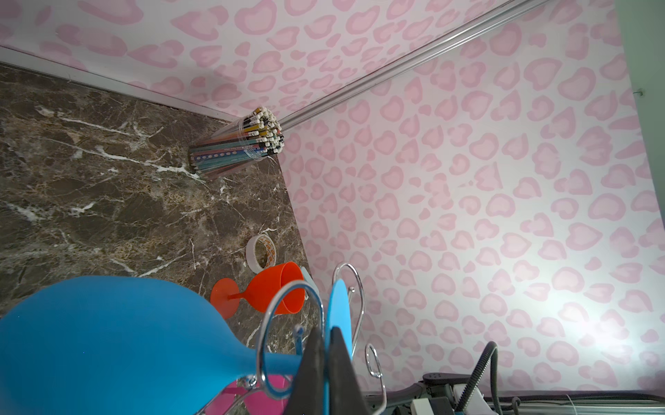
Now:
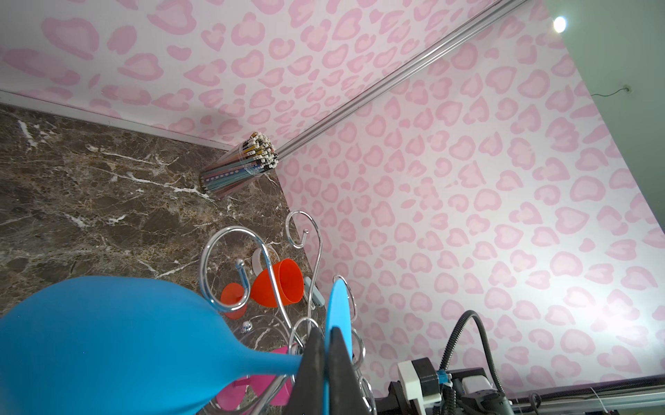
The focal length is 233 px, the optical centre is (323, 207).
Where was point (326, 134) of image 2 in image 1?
[335, 110]
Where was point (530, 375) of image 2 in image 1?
[511, 377]
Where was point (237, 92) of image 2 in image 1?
[238, 51]
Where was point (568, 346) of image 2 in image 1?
[553, 356]
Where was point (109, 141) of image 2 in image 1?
[70, 103]
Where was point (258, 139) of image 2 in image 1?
[262, 117]
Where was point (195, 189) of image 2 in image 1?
[183, 168]
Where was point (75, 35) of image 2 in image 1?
out of view
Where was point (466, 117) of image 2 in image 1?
[494, 111]
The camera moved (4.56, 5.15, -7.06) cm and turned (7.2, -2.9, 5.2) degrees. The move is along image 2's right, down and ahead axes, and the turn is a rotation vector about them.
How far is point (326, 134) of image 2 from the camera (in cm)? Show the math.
In image 1: (335, 110)
Lens distortion: small
Corrected for the turn = (335, 110) rotated by (-7.2, 2.9, -5.2) degrees = (339, 141)
Disparity in x = 339 - 326 = 13 px
Pixels from centre = 339 - 323 = 16 px
Depth = (focal length * move right - pixels from centre * move ahead) / disparity = (233 * 4.56 - 16 * (-7.06)) / 13 = (1062.48 - (-112.96)) / 13 = 1175.44 / 13 = 90.4 cm
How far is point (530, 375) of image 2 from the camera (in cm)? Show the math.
In image 1: (511, 377)
Lens distortion: small, but non-square pixels can throw off triangulation
Depth by eye ≈ 70.3 cm
